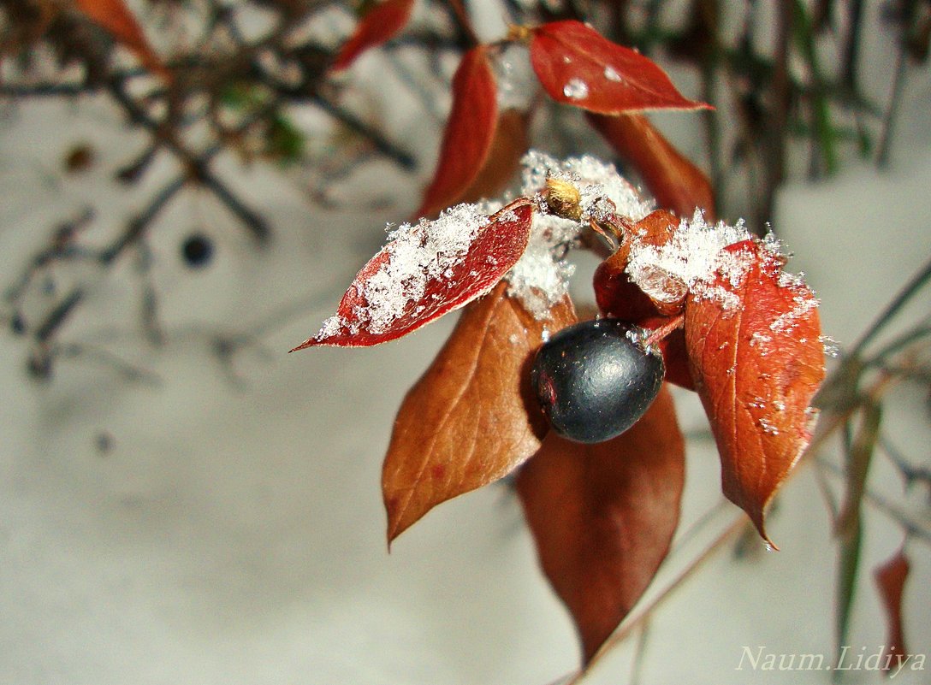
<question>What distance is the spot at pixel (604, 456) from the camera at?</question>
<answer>10.1cm</answer>
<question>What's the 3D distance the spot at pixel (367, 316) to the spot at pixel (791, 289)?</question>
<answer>3.7cm</answer>
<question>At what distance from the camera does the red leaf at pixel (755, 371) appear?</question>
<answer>7.2cm</answer>
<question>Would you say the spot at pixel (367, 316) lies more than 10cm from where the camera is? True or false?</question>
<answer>false</answer>
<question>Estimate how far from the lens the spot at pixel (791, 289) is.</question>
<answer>7.5cm</answer>
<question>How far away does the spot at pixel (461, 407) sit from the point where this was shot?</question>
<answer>8.5cm</answer>
